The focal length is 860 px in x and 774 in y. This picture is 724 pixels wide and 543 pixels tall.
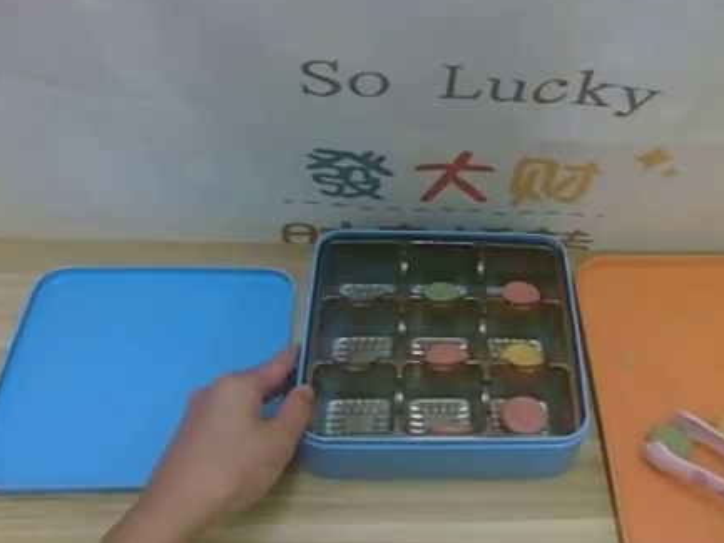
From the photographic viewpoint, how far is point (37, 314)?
0.65 metres

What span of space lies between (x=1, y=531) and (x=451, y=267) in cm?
33.3

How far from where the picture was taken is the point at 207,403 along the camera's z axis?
19.90 inches

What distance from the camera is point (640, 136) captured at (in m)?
0.54

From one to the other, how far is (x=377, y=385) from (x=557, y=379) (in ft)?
0.40

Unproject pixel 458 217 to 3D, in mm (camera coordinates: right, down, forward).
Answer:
(73, -46, 646)

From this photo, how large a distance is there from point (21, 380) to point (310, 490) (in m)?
0.20

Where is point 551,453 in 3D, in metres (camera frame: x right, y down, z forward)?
(0.120, 0.128, 0.545)

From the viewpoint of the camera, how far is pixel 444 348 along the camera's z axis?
61.7 cm

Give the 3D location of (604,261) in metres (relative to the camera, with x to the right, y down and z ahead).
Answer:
(0.197, -0.008, 0.682)

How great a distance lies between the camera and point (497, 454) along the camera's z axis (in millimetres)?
542

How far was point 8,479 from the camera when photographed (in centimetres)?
57.2

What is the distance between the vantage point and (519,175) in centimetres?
59.0

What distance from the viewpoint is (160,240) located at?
0.69 meters

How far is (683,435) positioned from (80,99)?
1.487 ft

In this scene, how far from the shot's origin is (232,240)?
2.295 ft
